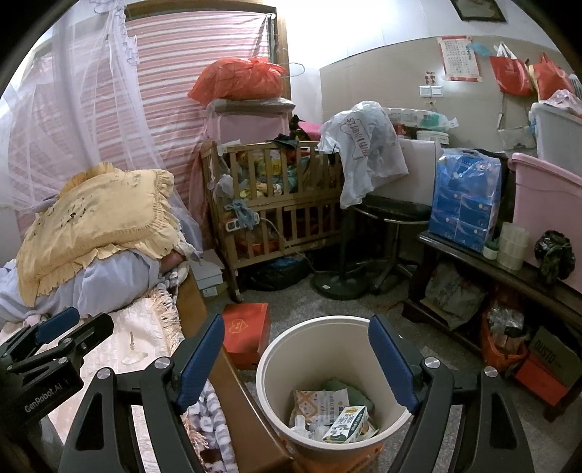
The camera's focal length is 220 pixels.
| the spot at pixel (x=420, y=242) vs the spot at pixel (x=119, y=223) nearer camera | the spot at pixel (x=119, y=223) |
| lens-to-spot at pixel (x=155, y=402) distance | 0.05m |
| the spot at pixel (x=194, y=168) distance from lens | 1.39m |
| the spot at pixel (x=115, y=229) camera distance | 0.43m |
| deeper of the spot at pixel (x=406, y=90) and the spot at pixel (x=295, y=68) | the spot at pixel (x=295, y=68) |
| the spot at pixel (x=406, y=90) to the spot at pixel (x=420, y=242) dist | 1.14m |
